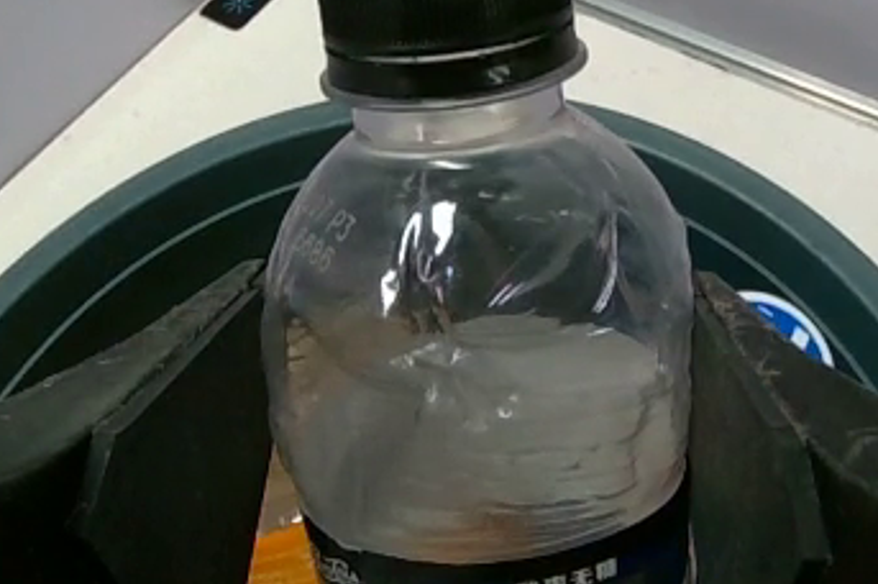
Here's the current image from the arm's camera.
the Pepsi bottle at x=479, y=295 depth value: 112 mm
